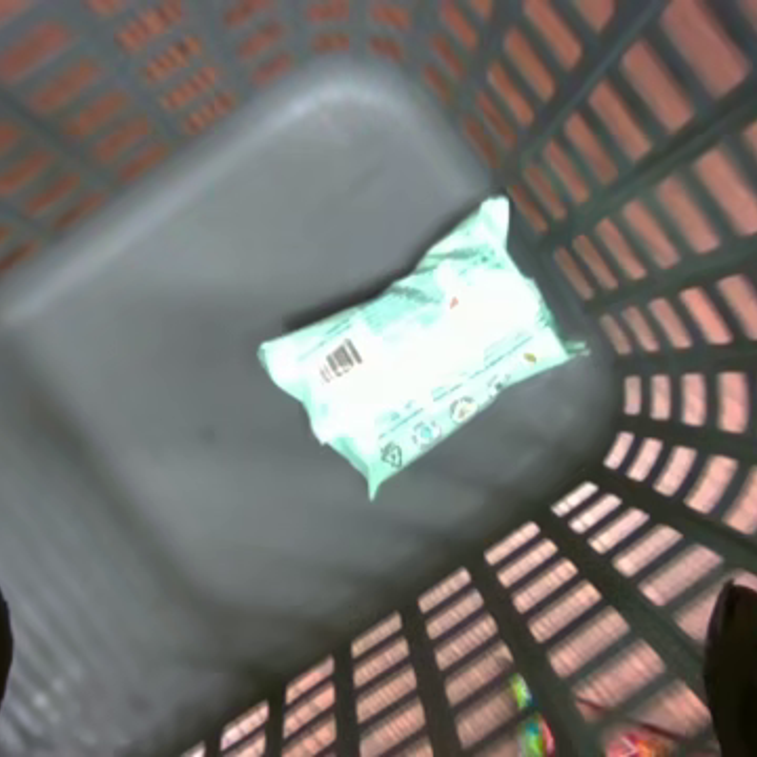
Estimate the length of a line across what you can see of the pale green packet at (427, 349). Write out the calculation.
True size ~ 12.8 cm
Edges: (311, 424), (533, 282)
Size in pixels = sqrt((533 - 311)**2 + (424 - 282)**2) = 264 px
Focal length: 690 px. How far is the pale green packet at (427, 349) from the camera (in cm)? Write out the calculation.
Distance = focal length * true size / size in pixels = 690 * 12.8 / 264 = 33.5 cm
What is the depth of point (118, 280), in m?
0.355
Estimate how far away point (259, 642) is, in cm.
34.1
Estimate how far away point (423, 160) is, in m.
0.352
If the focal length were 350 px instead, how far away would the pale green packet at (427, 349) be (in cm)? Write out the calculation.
Distance = focal length * true size / size in pixels = 350 * 12.8 / 264 = 17.0 cm
